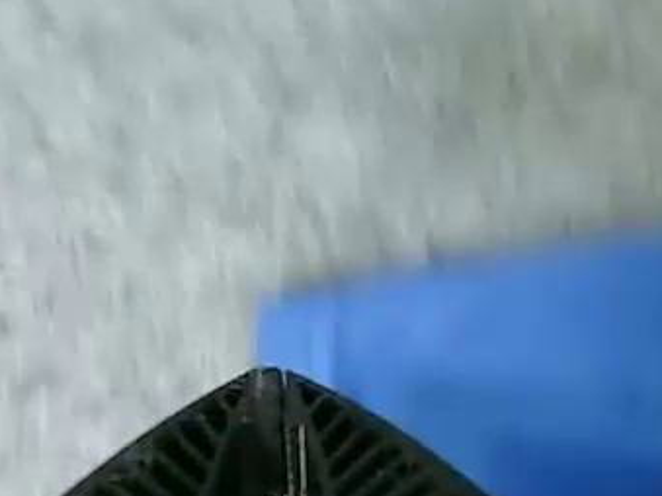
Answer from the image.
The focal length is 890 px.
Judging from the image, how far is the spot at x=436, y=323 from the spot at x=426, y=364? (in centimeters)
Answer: 0.8 centimeters
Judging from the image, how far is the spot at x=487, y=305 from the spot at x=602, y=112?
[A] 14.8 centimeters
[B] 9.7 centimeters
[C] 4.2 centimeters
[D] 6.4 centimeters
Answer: [C]
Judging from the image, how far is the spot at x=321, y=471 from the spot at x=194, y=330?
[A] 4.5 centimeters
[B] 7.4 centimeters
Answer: [B]
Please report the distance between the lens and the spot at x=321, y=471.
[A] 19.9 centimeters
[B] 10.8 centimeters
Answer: [B]
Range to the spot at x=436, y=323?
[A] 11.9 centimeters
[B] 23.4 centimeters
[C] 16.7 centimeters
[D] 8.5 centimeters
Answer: [C]
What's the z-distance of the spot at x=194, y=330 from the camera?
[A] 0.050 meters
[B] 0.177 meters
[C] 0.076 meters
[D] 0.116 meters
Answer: [B]
